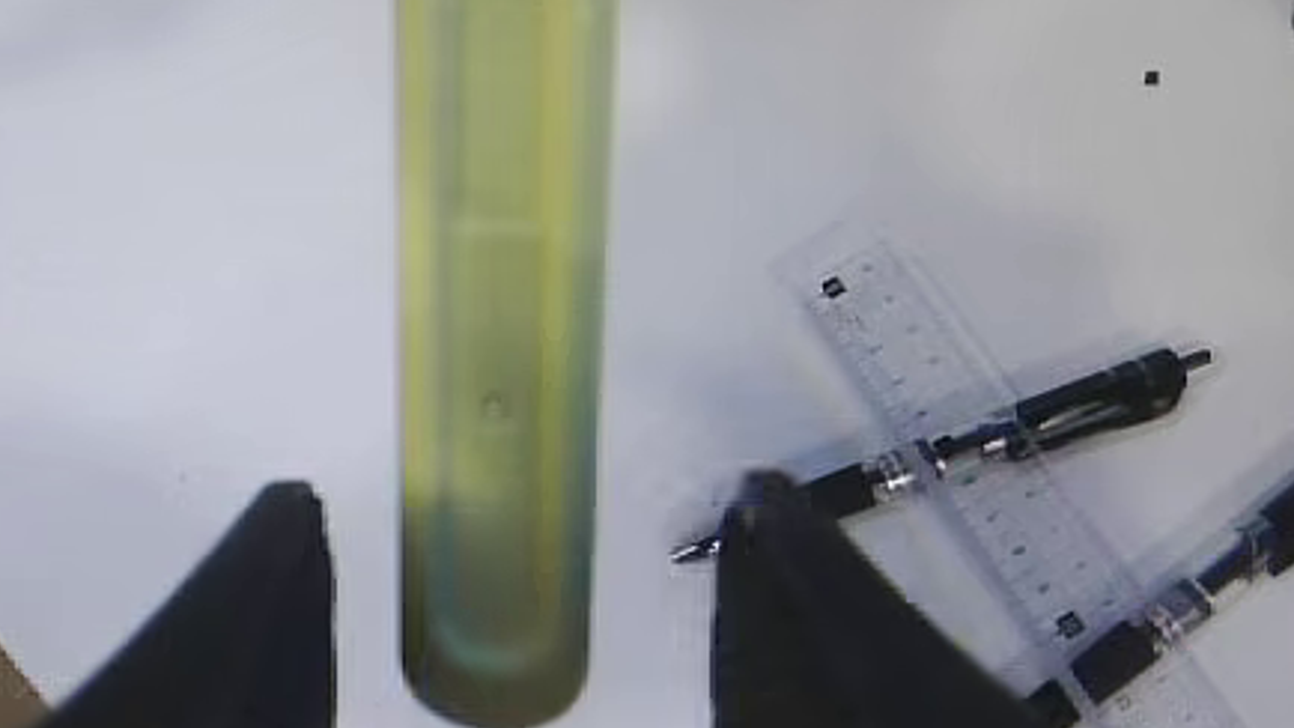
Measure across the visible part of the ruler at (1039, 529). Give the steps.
Actual span ≈ 2.7 cm
Edges: (982, 570), (1072, 507)
Span in pixels = sqrt((1072 - 982)^2 + (570 - 507)^2) = 110 px
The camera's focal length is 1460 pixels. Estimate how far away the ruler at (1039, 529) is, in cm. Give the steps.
Distance = focal length * actual span / span in pixels = 1460 * 2.7 / 110 = 35.8 cm
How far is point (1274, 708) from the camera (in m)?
0.352
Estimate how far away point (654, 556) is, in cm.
38.7
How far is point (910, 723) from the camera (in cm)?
8.0
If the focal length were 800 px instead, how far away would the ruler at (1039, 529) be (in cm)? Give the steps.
Distance = focal length * actual span / span in pixels = 800 * 2.7 / 110 = 19.6 cm
